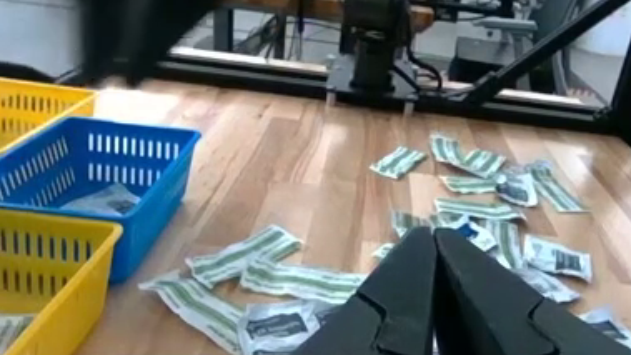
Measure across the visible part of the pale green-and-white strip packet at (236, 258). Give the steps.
True span ≈ 8.2 cm
Edge pixels: (193, 275), (292, 236)
Span in pixels = sqrt((292 - 193)^2 + (275 - 236)^2) = 106 px
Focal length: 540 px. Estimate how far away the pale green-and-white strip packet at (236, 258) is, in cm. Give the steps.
Distance = focal length * true span / span in pixels = 540 * 8.2 / 106 = 41.8 cm
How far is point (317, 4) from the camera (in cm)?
164.8
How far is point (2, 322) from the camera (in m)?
0.298
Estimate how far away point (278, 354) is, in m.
0.310
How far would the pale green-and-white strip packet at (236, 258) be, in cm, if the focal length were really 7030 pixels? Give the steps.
Distance = focal length * true span / span in pixels = 7030 * 8.2 / 106 = 543.8 cm
